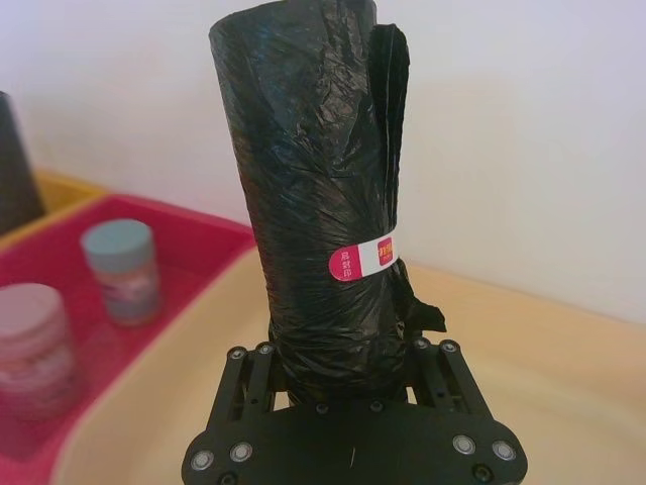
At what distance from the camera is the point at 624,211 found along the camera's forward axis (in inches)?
9.30

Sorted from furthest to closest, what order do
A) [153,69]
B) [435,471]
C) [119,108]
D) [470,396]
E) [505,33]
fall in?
[119,108], [153,69], [505,33], [470,396], [435,471]

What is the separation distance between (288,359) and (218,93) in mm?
242

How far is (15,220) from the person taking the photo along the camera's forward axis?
0.369 metres

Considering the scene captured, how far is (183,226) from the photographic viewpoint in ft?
1.224

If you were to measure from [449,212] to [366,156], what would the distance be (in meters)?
0.194

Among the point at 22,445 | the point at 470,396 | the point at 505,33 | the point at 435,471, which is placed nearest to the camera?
the point at 435,471

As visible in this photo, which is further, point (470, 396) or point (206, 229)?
point (206, 229)

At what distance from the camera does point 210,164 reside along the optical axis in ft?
1.156

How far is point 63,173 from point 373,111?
441 millimetres

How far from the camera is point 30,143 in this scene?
1.435 ft

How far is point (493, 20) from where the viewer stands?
0.683 ft

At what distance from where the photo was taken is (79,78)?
1.181 feet

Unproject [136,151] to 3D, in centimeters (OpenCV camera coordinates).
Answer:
(-17.5, -8.8, 37.9)

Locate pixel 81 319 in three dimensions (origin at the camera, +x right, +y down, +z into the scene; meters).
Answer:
(-0.204, 0.066, 0.337)

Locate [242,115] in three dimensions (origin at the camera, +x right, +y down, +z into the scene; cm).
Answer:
(-2.1, -3.4, 10.7)

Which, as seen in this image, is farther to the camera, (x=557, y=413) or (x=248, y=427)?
(x=557, y=413)

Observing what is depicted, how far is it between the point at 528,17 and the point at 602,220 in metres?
0.129

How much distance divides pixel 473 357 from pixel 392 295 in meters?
0.223

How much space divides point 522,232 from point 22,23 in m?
0.451

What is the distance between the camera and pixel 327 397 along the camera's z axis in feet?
0.432

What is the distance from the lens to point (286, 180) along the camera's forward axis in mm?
109

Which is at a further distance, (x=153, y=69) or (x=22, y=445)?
(x=153, y=69)
